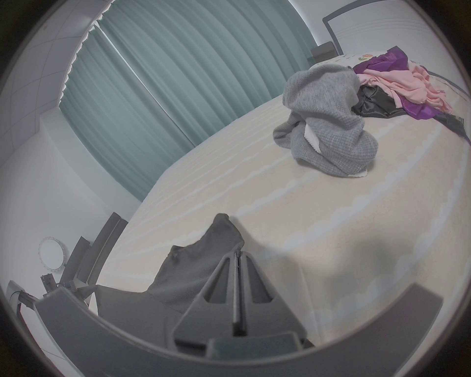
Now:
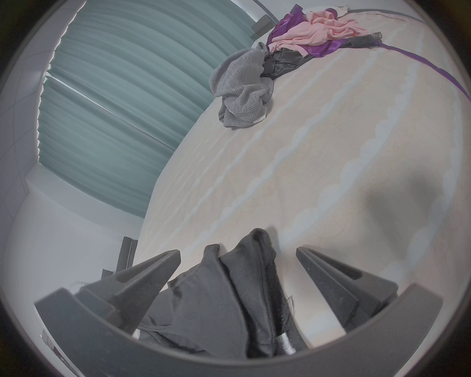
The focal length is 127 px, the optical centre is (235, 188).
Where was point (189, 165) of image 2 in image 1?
[212, 179]
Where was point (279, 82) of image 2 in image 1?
[370, 126]
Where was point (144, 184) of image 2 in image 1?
[152, 168]
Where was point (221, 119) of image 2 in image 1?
[278, 140]
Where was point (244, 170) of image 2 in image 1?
[336, 264]
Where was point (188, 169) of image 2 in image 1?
[210, 186]
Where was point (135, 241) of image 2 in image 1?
[124, 221]
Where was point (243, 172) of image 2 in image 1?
[334, 269]
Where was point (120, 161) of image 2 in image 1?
[137, 138]
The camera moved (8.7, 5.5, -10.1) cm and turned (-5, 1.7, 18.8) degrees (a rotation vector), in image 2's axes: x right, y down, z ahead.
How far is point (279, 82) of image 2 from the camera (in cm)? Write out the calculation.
Same point in image 1: (370, 126)
Lens distortion: too large to triangulate
Depth by eye ≈ 24.4 cm
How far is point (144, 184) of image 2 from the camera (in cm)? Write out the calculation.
Same point in image 1: (152, 168)
Lens distortion: too large to triangulate
Depth by eye ≈ 175.7 cm
